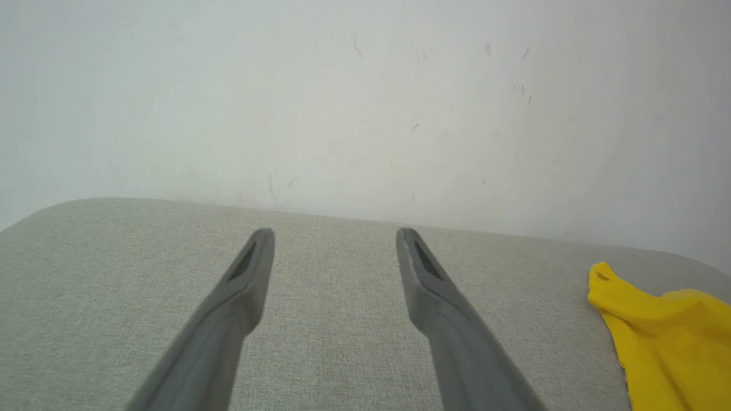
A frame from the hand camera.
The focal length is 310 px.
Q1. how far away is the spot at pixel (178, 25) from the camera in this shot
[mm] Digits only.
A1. 439

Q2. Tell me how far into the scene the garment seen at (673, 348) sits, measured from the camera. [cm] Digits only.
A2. 29

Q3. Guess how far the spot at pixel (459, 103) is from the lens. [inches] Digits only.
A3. 21

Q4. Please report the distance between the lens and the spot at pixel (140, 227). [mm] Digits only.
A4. 354

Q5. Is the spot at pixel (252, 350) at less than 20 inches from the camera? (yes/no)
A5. yes

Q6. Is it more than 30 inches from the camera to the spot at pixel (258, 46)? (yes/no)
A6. no

